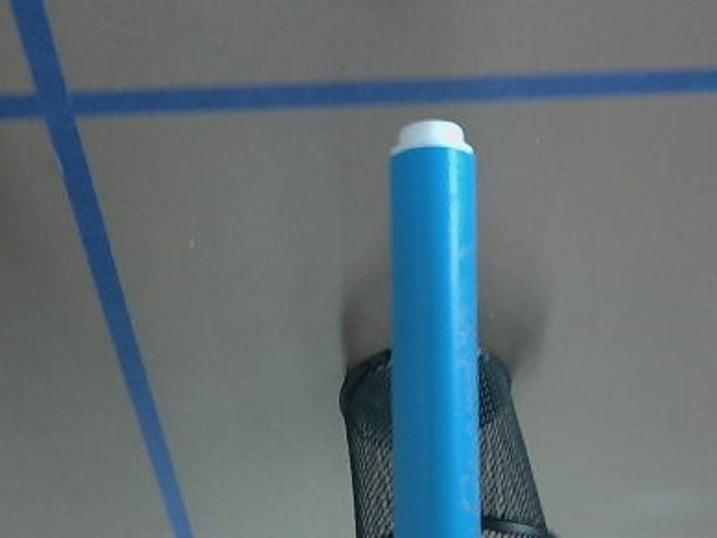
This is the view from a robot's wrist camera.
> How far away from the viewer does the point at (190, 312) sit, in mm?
359 mm.
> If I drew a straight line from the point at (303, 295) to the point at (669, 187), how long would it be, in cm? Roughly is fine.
15 cm.
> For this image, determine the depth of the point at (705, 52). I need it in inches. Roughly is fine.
12 in.
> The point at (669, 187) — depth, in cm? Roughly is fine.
33 cm.
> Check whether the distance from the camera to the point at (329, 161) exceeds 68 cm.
No.
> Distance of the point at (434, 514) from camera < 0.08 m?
No.
